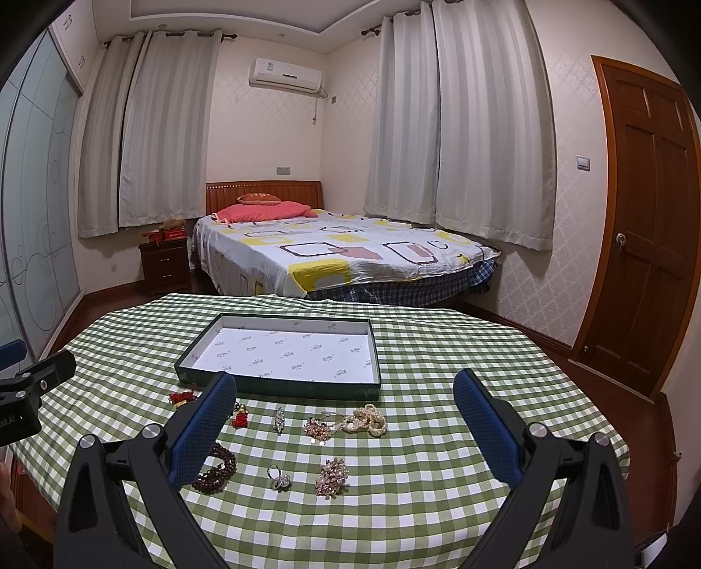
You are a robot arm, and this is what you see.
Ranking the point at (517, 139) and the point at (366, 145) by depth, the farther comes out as the point at (366, 145).
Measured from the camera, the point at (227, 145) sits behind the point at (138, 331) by 175.2 cm.
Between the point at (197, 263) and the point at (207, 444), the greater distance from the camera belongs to the point at (197, 263).
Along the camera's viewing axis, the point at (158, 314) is 60.6 cm out.
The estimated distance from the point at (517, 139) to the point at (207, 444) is 189.3 cm.
